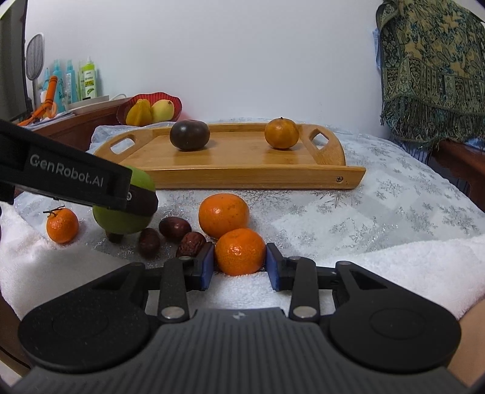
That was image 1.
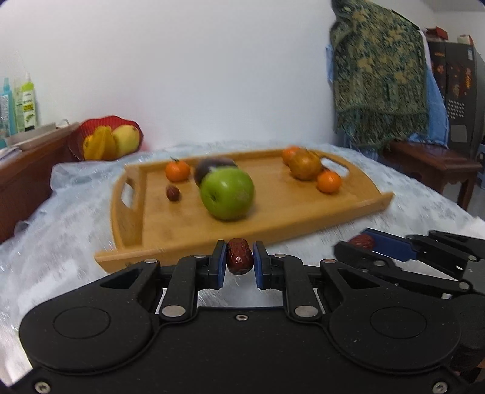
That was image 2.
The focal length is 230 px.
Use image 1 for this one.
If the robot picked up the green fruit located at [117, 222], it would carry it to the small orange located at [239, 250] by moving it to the right in the frame.
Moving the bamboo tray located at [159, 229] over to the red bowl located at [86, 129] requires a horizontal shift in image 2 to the left.
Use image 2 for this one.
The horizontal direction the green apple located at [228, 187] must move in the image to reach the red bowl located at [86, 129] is left.
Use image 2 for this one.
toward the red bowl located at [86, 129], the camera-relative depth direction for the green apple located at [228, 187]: farther
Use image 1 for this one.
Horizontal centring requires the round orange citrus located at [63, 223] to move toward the right.
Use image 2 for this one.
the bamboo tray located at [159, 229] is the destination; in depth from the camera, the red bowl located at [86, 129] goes closer
